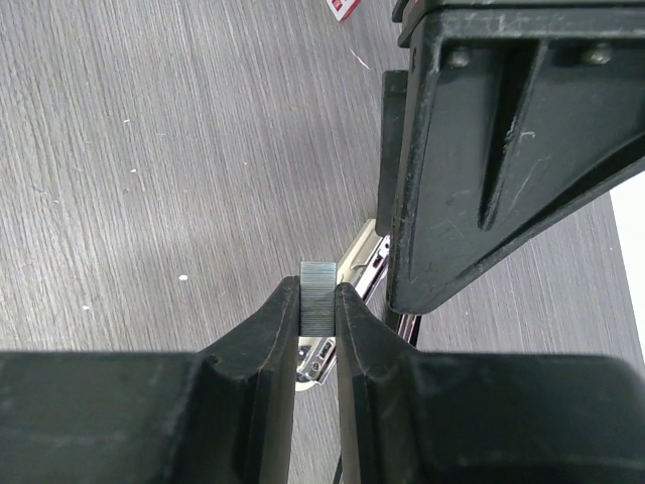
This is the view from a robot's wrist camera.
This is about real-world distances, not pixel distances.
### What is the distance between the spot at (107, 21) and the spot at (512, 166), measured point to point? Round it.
The estimated distance from the spot at (512, 166) to the spot at (107, 21) is 29 cm.

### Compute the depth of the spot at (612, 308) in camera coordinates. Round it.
The spot at (612, 308) sits 47 cm from the camera.

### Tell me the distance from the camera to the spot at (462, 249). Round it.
By my estimate, the spot at (462, 249) is 11 cm from the camera.

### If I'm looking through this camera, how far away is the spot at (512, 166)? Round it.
The estimated depth of the spot at (512, 166) from the camera is 10 cm.

